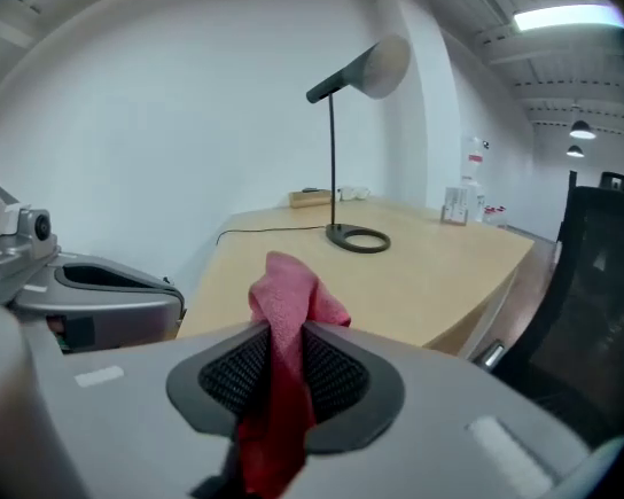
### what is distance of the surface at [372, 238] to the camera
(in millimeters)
500 mm

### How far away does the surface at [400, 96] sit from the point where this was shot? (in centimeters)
95.9 cm

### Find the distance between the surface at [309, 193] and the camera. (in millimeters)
986 mm

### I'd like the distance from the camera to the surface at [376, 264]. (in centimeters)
37.5 cm

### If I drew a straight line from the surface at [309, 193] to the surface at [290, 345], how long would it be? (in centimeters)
96.9 cm

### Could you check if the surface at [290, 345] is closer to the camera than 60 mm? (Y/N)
N

